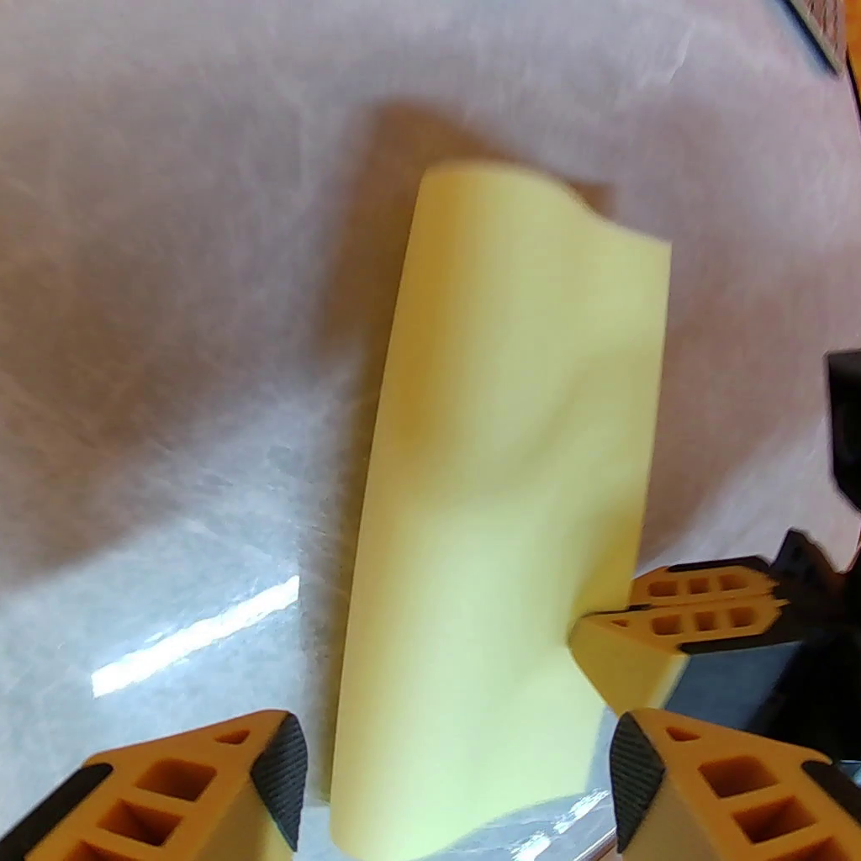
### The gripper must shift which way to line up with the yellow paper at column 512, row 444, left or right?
Right.

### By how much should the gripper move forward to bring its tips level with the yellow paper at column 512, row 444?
5.8 cm.

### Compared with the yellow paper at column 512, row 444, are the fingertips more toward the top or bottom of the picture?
Bottom.

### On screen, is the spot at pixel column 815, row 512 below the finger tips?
No.

